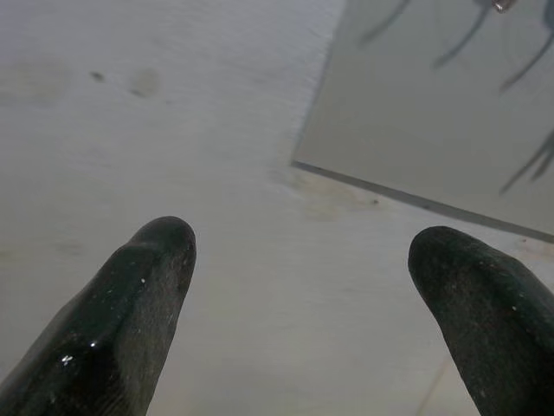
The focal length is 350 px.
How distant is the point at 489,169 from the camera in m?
0.348

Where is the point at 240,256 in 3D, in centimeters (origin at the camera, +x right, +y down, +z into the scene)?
(-4.7, 5.5, 39.2)

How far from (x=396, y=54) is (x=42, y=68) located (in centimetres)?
30.7

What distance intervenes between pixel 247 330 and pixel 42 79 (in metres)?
0.340

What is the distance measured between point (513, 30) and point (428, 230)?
28.7cm

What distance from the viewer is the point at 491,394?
0.070 meters

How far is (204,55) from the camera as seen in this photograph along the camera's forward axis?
0.304m

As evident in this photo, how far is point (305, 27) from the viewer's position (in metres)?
0.294

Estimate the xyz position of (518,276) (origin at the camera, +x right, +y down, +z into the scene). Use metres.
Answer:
(0.047, 0.014, 0.071)

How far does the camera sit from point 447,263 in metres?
0.085

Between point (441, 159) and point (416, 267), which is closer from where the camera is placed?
point (416, 267)

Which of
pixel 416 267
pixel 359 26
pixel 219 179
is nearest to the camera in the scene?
pixel 416 267

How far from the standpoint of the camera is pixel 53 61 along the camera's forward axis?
30.5cm

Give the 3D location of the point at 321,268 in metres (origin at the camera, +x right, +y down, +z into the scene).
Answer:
(0.044, 0.069, 0.400)

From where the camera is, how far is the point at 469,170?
34.8cm

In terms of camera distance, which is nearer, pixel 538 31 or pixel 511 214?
pixel 538 31

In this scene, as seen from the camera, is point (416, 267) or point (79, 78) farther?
point (79, 78)

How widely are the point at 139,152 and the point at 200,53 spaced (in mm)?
111

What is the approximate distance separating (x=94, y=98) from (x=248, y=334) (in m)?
0.313

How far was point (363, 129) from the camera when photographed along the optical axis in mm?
329

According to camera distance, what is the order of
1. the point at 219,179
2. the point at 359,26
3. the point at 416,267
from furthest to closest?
the point at 219,179 → the point at 359,26 → the point at 416,267

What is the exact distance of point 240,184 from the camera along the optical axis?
35.5cm

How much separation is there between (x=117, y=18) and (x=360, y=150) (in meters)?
0.240
